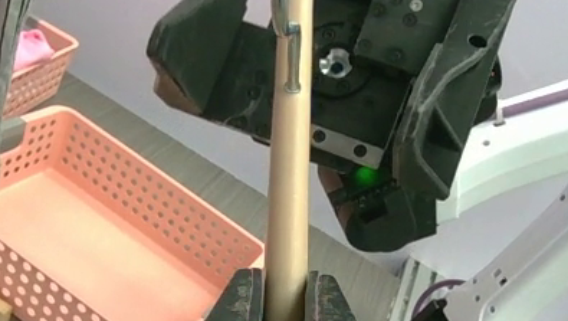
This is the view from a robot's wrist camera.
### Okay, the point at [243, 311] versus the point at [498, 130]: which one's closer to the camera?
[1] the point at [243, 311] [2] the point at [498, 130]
[1]

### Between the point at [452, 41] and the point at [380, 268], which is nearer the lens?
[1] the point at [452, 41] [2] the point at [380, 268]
[1]

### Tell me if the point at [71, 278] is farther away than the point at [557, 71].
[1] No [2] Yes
[1]

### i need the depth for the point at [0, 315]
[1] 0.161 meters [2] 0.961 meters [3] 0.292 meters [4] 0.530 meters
[4]

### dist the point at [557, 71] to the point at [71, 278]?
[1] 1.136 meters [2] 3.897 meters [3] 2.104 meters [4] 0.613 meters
[4]

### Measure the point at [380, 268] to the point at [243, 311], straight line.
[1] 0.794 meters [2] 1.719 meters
[1]

